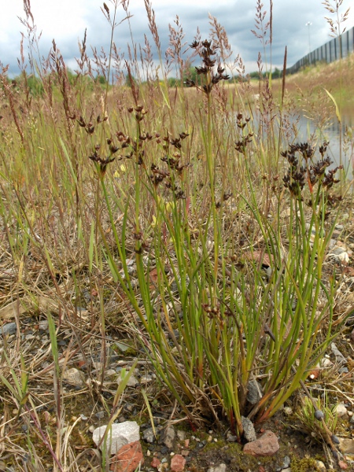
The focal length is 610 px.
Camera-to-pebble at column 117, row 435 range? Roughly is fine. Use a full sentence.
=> The pebble at column 117, row 435 sits 609 millimeters from the camera.
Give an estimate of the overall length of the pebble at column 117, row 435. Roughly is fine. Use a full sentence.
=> The longest measurement of the pebble at column 117, row 435 is around 47 millimeters.
